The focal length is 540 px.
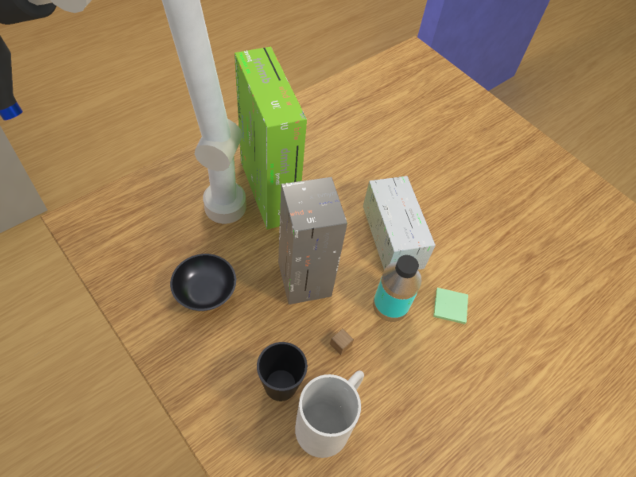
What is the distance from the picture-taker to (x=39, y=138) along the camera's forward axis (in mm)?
2037

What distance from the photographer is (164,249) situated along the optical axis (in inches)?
34.10

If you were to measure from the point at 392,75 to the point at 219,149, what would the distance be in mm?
535

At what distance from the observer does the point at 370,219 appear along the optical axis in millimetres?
913

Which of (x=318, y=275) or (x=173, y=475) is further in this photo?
(x=173, y=475)

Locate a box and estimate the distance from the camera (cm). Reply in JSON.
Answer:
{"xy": [268, 129], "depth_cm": 71.0}

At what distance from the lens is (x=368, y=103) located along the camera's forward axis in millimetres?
1091

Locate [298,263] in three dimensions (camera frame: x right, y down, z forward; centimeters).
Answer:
(-2.6, 3.4, 73.1)

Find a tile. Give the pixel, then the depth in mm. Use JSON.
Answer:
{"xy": [451, 305], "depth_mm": 843}

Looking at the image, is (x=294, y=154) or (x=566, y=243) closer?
(x=294, y=154)

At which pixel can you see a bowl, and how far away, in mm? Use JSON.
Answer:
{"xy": [203, 282], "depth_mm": 834}

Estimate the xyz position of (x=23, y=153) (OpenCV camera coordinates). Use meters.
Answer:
(-1.082, -0.311, 1.991)

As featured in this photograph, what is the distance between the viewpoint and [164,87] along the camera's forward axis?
224.2 centimetres

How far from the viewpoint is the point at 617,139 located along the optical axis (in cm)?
228.6

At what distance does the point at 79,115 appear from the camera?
6.949 ft

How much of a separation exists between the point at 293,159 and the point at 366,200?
18.7cm

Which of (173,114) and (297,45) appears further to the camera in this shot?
(297,45)

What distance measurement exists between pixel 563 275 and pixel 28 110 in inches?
80.05

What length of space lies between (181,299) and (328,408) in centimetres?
26.6

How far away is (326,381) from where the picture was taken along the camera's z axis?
0.669 meters
